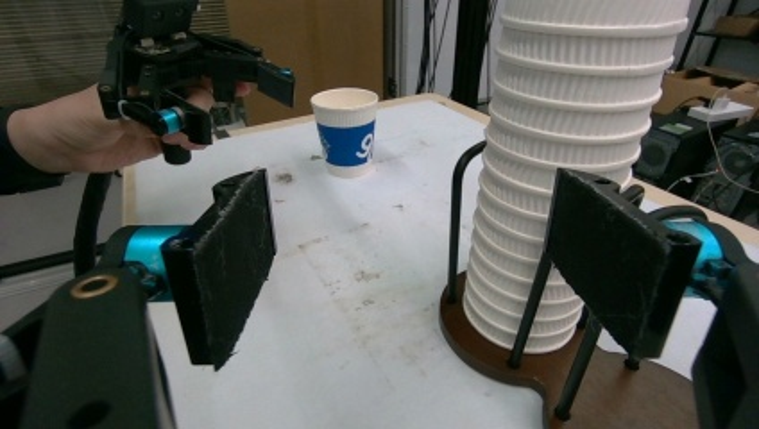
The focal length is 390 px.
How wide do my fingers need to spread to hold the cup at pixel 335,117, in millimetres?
63
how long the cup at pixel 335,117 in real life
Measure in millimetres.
113
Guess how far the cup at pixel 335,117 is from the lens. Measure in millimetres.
433
